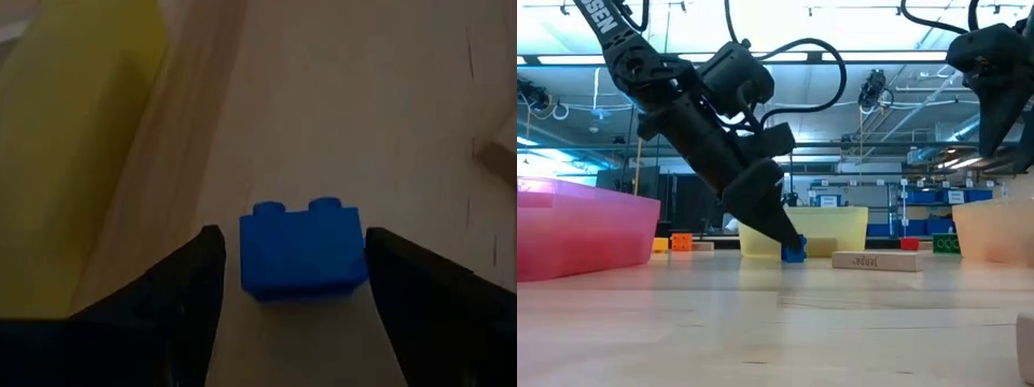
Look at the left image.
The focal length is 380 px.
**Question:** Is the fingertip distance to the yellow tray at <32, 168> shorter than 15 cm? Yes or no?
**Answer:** Yes.

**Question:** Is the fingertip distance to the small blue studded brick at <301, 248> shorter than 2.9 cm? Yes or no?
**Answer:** Yes.

